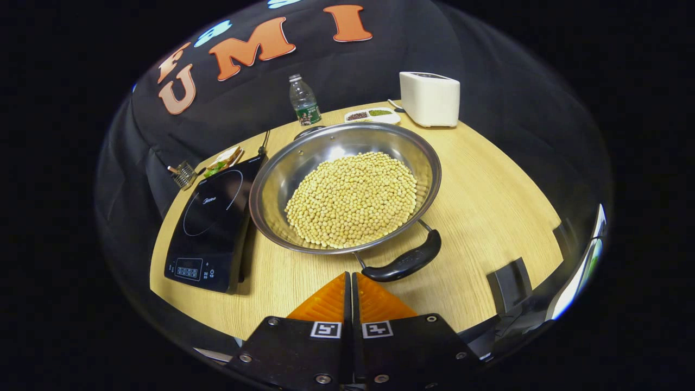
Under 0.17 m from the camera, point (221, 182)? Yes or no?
no

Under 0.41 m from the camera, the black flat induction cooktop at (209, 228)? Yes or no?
yes

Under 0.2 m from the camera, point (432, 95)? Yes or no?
no

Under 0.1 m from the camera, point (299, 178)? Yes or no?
no

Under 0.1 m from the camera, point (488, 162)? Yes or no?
no

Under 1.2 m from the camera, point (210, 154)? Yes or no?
yes

